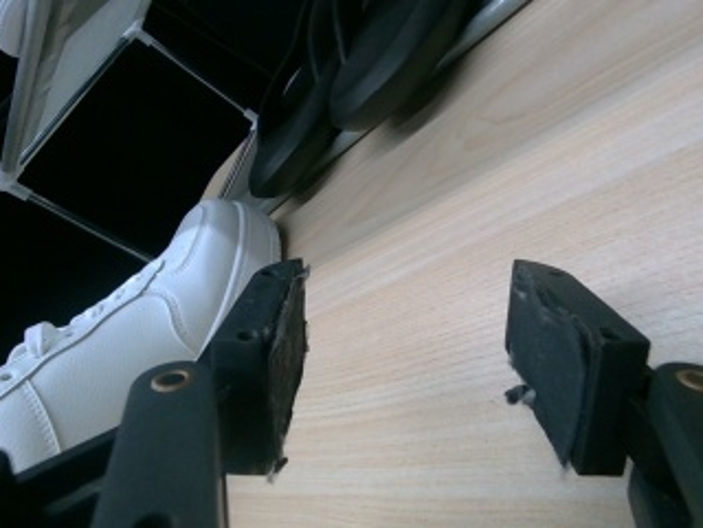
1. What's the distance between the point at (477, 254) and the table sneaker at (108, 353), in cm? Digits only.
17.9
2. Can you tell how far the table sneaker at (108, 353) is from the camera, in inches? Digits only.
9.1
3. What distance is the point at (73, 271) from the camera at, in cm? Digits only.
127.4
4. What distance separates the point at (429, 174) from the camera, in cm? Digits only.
21.5
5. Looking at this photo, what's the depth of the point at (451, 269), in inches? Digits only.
6.6
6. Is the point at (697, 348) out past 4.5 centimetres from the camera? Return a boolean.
true
